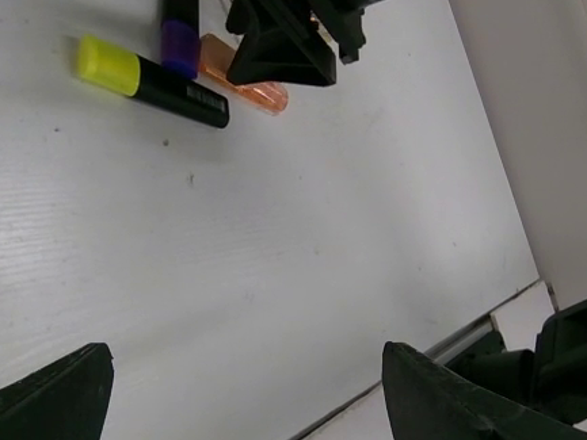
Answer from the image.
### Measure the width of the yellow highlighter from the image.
2.4 centimetres

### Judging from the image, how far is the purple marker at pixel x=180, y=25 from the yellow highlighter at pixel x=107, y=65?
7.3 centimetres

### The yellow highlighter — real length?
10.3 centimetres

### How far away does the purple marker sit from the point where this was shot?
34.3 centimetres

